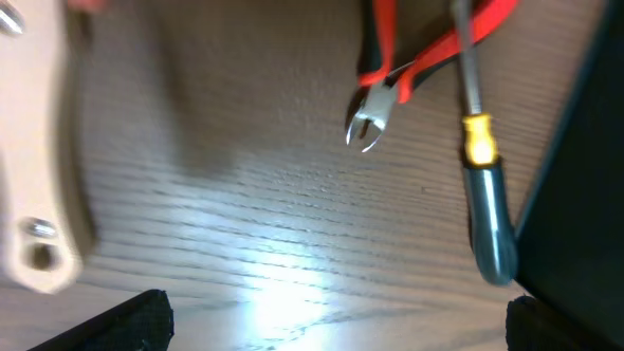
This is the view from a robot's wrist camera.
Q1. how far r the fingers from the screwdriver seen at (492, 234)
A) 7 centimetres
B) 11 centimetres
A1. B

